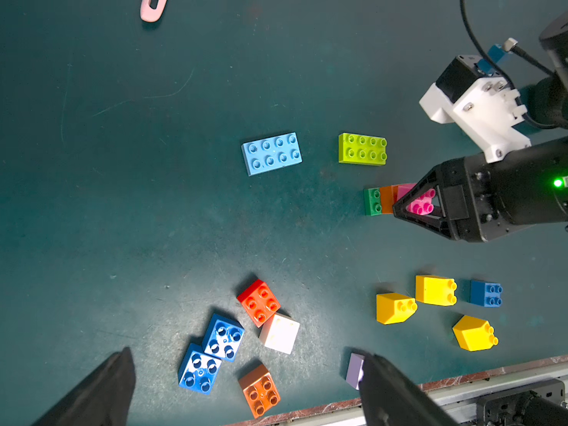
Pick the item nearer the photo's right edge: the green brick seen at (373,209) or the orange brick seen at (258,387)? The green brick
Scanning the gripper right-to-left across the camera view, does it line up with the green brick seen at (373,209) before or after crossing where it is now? Before
